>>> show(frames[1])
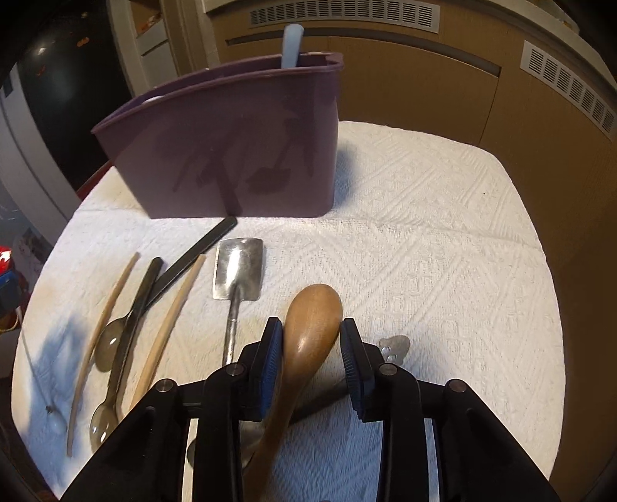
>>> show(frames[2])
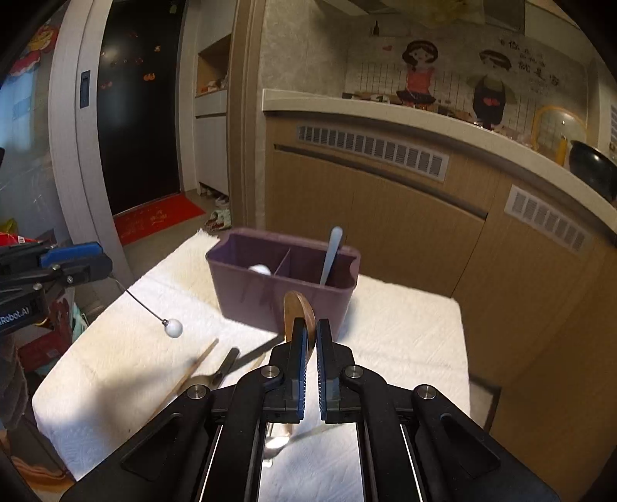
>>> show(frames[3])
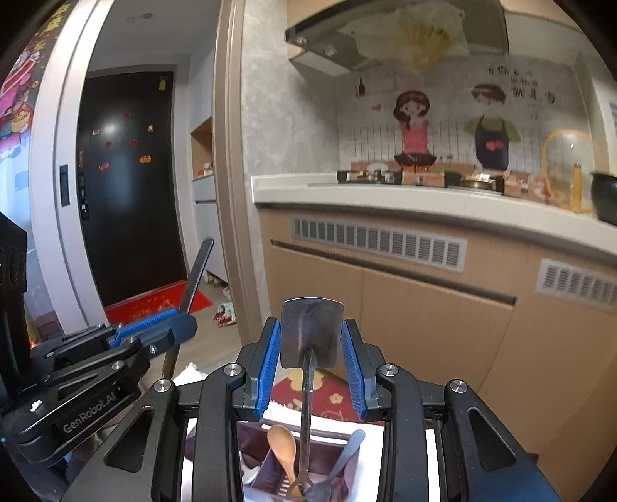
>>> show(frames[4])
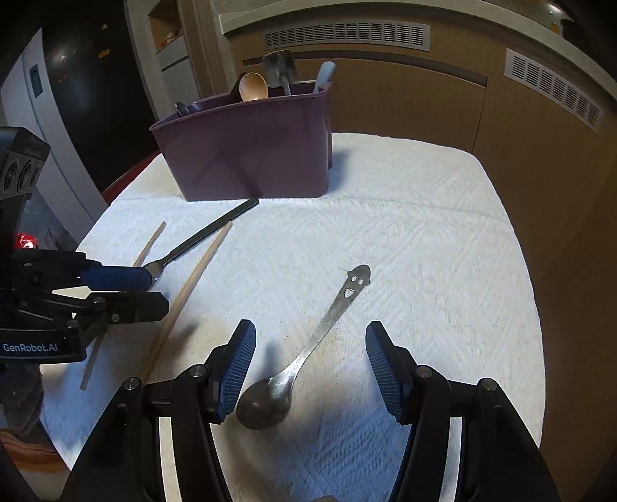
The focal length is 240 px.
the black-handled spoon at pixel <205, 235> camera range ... 21.6 cm
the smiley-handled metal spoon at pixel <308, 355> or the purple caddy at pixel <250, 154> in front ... the smiley-handled metal spoon
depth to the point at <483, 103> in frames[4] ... 36.1 cm
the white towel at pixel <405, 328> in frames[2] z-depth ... 34.4 cm
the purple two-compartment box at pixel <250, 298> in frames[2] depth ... 29.5 cm
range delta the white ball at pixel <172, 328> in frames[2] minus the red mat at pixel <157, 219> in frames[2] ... -144.7 cm
